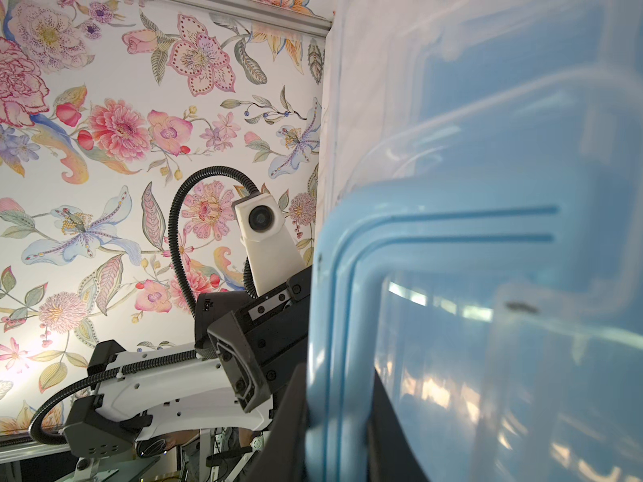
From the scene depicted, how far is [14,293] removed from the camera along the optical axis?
0.68 metres

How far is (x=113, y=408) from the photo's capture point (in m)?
0.32

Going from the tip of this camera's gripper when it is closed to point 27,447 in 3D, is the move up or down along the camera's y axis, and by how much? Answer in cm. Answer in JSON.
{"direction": "down", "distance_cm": 43.1}

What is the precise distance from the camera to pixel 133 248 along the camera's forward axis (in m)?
0.72

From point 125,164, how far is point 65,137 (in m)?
0.12

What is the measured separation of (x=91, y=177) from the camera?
660 mm

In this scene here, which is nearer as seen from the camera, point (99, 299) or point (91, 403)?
point (91, 403)

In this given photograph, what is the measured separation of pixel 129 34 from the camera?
621mm

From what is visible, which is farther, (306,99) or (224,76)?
(306,99)

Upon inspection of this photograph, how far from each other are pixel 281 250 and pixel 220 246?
580 millimetres

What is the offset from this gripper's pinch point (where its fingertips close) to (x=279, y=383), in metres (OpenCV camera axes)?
(-0.035, 0.057, 0.120)

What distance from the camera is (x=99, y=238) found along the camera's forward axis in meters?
0.69

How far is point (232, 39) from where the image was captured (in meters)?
0.67

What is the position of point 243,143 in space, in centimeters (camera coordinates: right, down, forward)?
(-21.0, -25.0, 73.2)

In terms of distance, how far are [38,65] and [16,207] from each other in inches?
11.81

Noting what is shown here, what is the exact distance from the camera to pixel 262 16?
654 millimetres

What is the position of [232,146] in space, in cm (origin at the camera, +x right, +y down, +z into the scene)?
(-23.8, -23.9, 72.6)

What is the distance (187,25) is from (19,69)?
1.175 feet

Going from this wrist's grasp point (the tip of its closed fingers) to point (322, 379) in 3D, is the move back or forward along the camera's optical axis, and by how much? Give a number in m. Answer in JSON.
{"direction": "back", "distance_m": 0.027}

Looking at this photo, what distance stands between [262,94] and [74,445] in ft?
2.33

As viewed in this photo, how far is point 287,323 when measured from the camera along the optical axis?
0.23 metres

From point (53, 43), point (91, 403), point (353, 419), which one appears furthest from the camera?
point (53, 43)

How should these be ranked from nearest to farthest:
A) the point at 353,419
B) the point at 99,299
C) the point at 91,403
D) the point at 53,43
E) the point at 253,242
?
the point at 353,419
the point at 253,242
the point at 91,403
the point at 53,43
the point at 99,299

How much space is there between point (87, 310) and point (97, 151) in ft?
1.24

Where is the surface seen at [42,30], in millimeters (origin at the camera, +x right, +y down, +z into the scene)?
(-599, -424, 584)

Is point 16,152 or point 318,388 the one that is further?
point 16,152

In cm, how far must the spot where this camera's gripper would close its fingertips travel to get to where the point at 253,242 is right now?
15.7
